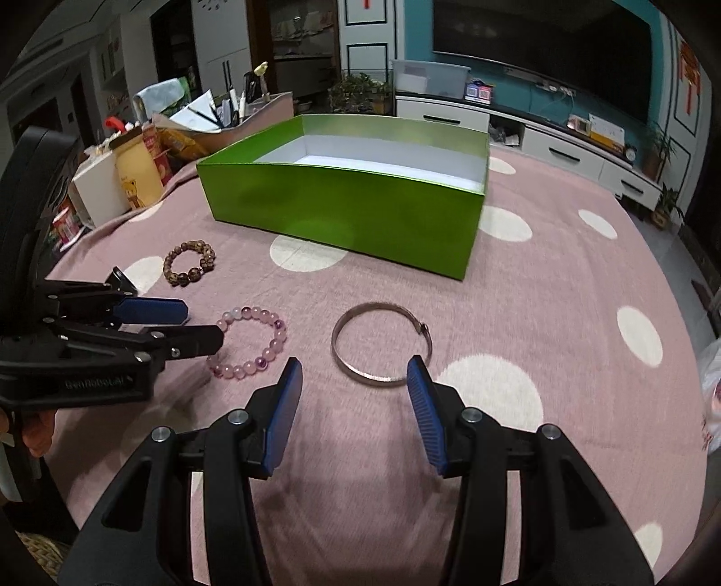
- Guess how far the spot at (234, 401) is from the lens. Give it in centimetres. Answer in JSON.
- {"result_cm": 14.4}
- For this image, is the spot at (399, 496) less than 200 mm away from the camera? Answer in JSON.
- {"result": true}
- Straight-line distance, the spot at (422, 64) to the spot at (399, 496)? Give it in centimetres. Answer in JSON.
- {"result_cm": 191.6}
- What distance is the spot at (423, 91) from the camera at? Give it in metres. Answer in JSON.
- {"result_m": 1.377}
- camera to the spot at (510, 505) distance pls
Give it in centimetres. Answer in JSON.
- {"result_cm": 9.4}
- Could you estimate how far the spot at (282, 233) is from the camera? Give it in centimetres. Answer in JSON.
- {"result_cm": 25.3}
